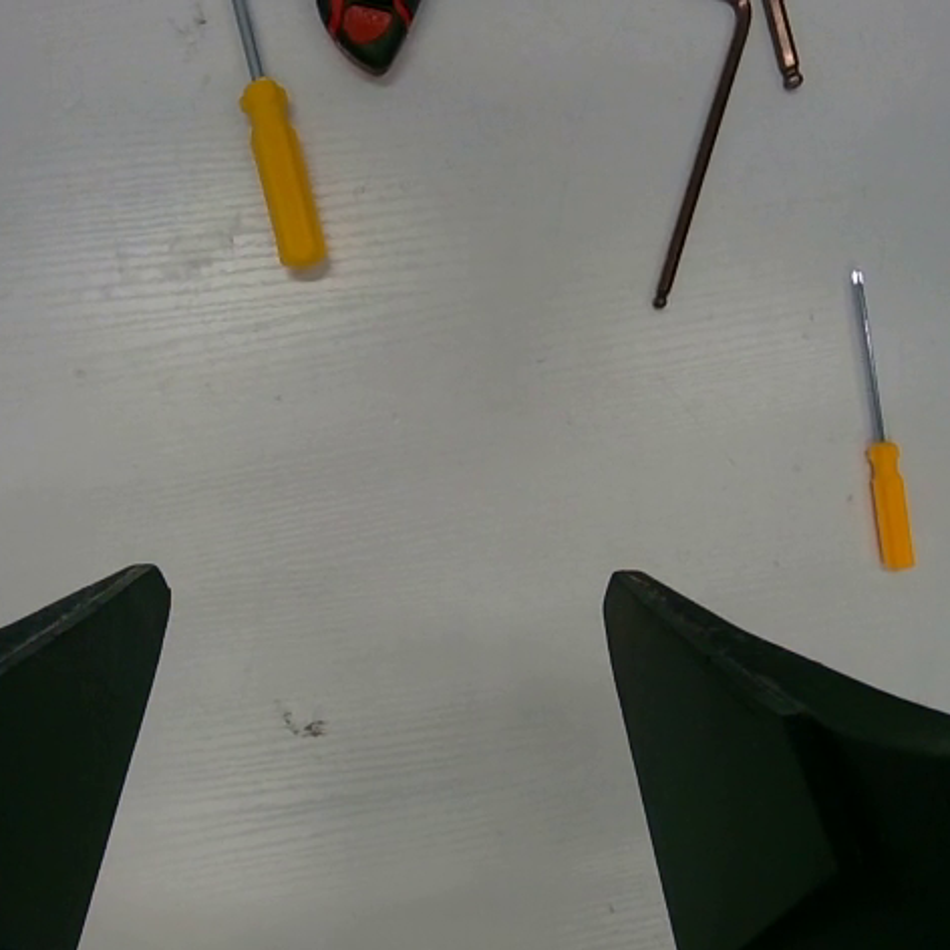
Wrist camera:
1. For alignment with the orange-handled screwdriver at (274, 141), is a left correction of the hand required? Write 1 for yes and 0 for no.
1
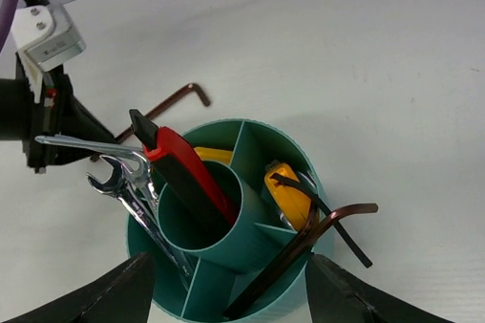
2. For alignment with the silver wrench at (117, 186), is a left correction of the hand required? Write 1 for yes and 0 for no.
1
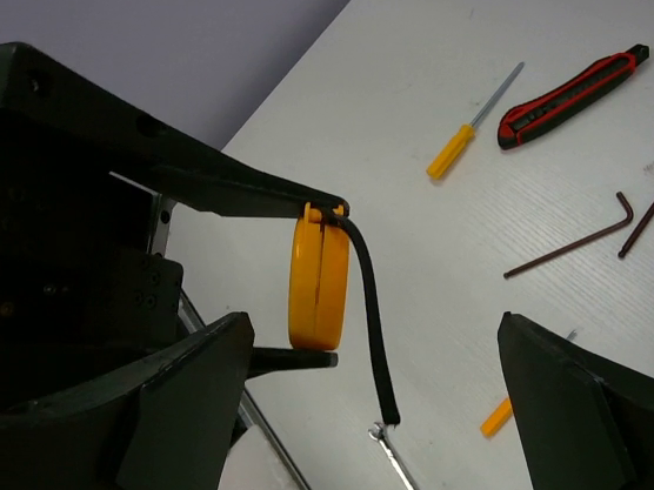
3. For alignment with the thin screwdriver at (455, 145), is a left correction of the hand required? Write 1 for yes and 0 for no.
0
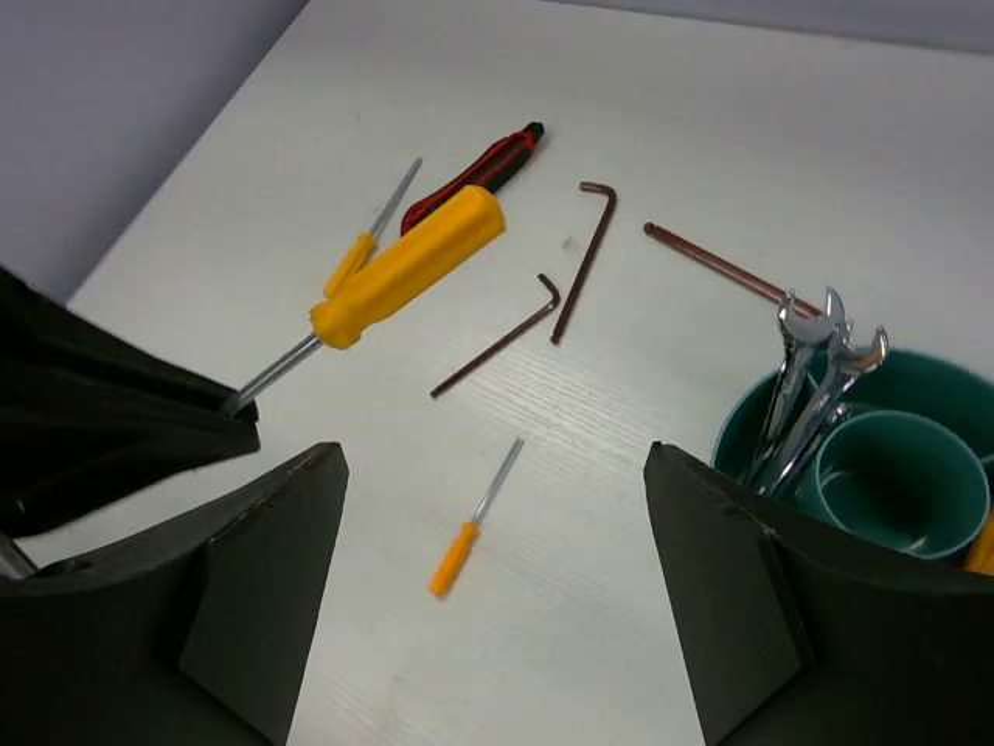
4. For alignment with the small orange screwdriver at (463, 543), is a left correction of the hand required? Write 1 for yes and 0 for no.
1
